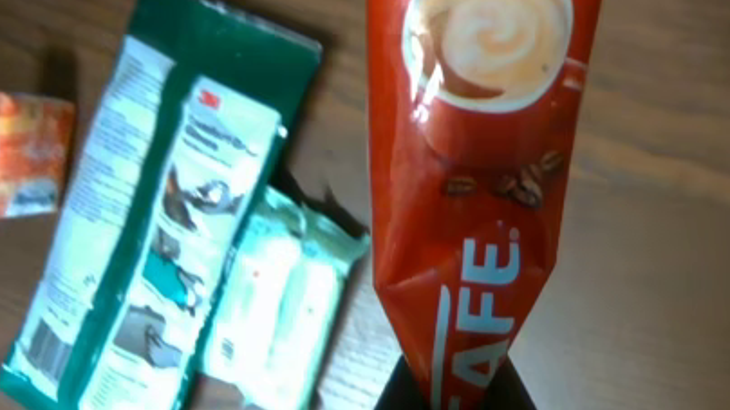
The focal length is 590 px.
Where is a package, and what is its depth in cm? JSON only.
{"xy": [205, 93], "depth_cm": 33.7}
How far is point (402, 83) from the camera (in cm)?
6.2
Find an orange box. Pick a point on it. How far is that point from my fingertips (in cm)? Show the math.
Where the fingertips would meet: at (441, 398), depth ≈ 9.5 cm
Orange box: at (20, 125), depth ≈ 34.4 cm
Forward = object depth − fingertip depth = 34.4 − 9.5 = 24.9 cm
Right of the fingertips ≈ -25.0 cm
Down from the fingertips ≈ -6.9 cm
Distance = √(forward² + right² + down²) = √(24.9² + (-25.0)² + (-6.9)²) = 36.0 cm
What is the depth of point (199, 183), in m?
0.338
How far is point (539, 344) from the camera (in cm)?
33.2
